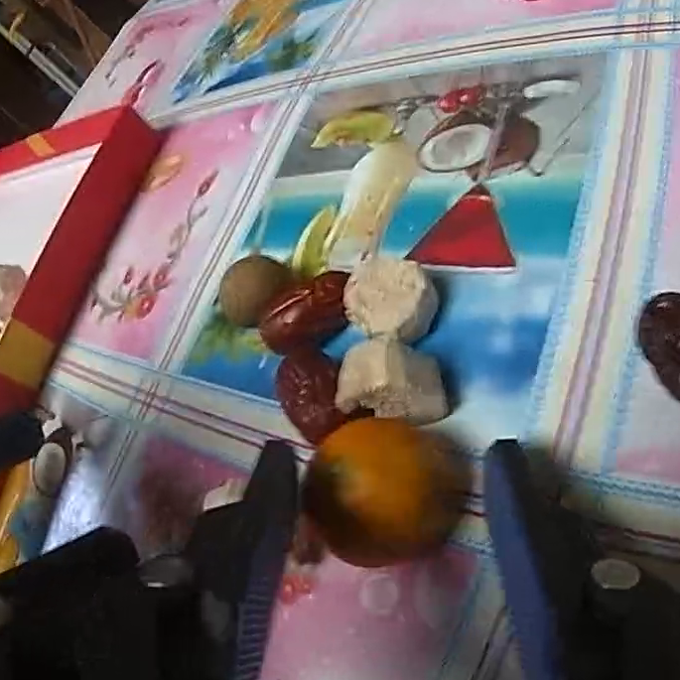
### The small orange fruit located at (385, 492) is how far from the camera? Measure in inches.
4 inches

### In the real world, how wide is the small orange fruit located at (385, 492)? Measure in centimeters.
3 centimeters

